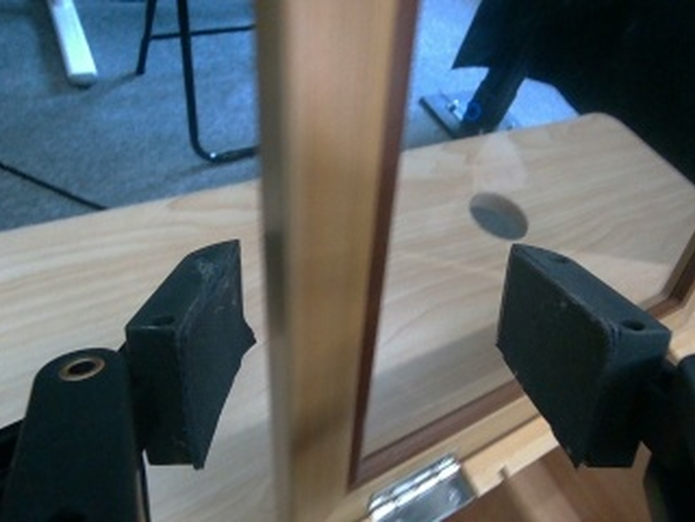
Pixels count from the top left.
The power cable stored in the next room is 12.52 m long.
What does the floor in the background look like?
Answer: It looks like a blue-grey carpet.
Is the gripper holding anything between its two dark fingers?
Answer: No, it doesn't appear to be holding anything.
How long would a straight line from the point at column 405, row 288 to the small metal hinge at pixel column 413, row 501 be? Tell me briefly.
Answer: Just about 16.3 centimetres.
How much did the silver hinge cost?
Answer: Can't tell from the photo.
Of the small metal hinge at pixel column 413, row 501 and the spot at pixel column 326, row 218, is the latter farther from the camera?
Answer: No.
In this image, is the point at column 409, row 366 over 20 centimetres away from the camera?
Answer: Yes.
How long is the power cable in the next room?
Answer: 12.52 m
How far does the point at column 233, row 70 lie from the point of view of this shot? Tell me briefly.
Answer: Around 137.4 centimetres.
